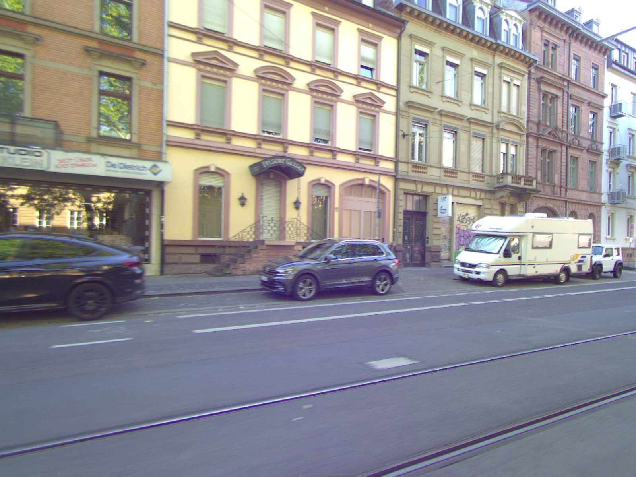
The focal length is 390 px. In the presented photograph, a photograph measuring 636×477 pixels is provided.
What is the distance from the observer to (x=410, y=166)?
20.4m

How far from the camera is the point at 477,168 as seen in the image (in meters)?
23.1

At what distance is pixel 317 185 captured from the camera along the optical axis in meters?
18.2

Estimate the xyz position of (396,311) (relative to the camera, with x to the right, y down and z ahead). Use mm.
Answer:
(1776, 1563, 8659)

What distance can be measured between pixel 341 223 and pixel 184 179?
7364mm

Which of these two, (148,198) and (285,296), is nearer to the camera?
(285,296)

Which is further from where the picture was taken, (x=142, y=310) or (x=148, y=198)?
(x=148, y=198)

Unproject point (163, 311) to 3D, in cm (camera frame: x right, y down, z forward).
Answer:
(-349, 159, 915)

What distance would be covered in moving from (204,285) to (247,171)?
5909 mm

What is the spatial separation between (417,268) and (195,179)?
10.7m

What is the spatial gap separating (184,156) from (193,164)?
1.32ft

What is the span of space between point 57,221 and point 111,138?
4.56 meters

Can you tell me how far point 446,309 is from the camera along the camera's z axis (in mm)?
8707

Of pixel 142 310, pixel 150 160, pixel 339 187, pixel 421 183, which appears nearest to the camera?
pixel 142 310

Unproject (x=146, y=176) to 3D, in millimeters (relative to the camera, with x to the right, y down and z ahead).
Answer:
(-5510, -1915, 13070)

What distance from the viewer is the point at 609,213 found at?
30666 millimetres

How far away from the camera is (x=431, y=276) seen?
16.0 metres

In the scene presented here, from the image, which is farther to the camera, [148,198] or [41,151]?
[148,198]

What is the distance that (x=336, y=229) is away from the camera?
18.5 metres

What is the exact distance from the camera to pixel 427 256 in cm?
2123

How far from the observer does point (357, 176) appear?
19017mm

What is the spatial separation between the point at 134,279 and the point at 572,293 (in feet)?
40.7

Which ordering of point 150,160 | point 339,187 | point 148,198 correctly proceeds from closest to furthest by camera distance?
point 150,160
point 148,198
point 339,187
